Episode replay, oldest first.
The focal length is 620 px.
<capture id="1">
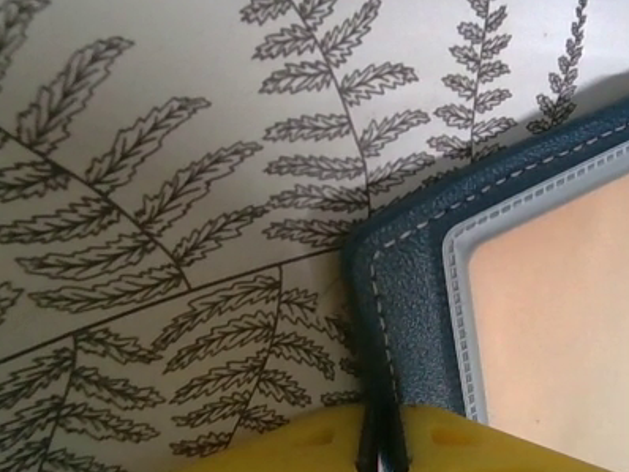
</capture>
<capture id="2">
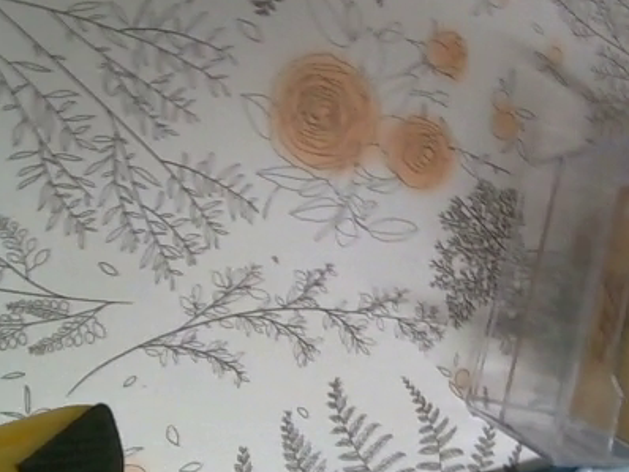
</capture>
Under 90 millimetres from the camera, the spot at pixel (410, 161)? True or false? False
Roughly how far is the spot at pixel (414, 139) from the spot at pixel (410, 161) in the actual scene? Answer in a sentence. They're about 8 millimetres apart.
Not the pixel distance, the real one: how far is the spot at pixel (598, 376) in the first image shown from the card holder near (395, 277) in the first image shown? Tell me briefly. approx 53 millimetres
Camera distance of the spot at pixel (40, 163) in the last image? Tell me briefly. Depth: 173 millimetres.
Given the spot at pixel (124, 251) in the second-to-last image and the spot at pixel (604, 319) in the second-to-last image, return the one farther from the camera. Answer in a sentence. I think the spot at pixel (604, 319) in the second-to-last image.
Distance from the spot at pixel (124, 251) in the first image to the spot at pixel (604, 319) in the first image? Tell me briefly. Around 80 millimetres.
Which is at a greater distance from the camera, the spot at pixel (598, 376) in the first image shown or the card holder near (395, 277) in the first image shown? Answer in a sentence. The spot at pixel (598, 376) in the first image shown is further.
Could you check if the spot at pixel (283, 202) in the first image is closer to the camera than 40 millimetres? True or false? False
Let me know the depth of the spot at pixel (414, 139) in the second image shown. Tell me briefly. Close to 224 millimetres.
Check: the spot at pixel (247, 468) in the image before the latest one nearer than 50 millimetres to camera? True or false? False
